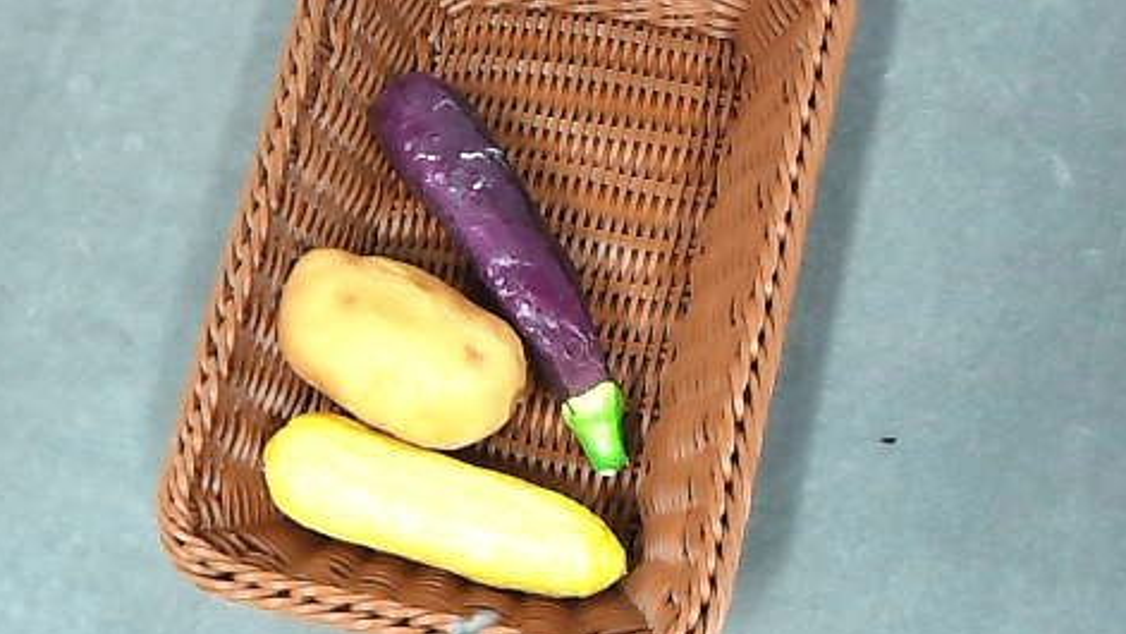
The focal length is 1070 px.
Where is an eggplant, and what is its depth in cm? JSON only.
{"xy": [493, 240], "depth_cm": 38.0}
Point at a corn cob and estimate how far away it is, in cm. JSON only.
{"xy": [445, 506], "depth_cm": 36.5}
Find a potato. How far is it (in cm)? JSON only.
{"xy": [400, 345], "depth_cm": 35.8}
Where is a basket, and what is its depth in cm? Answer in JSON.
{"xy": [744, 336], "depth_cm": 35.4}
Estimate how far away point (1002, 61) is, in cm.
42.1
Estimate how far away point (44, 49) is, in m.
0.480
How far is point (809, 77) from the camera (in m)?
0.367
